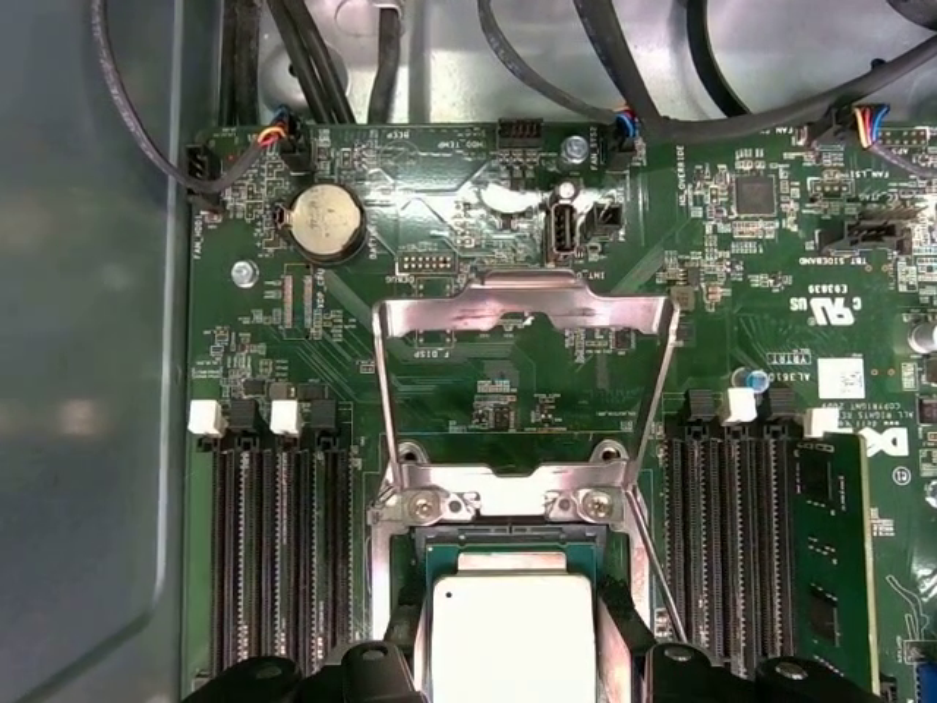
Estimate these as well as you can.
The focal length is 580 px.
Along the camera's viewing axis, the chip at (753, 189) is 0.166 metres out.
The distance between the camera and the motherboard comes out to 0.155 metres.
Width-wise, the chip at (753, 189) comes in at 0.011 metres.
